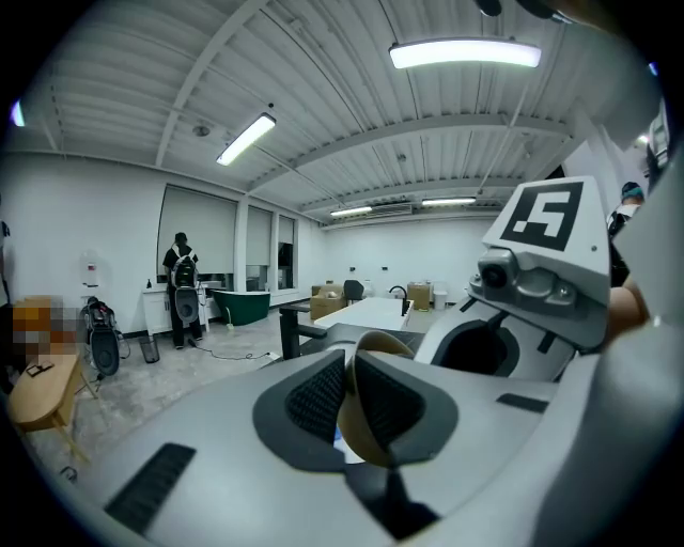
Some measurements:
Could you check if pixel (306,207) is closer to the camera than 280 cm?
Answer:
No
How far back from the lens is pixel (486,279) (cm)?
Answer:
9.1 cm
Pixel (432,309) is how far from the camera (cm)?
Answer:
408.5 cm
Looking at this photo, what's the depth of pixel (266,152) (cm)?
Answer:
188.8 cm
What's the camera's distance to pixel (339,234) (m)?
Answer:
5.396 m
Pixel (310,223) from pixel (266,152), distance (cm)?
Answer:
327.0 cm
